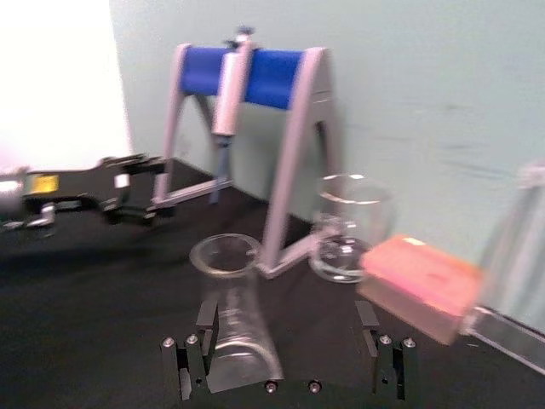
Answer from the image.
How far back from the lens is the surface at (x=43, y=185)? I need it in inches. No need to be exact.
14 inches
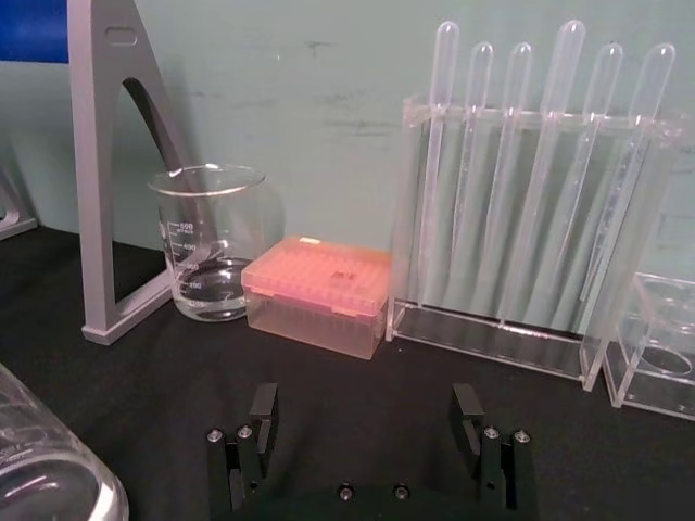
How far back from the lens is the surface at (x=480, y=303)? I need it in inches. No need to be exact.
15 inches
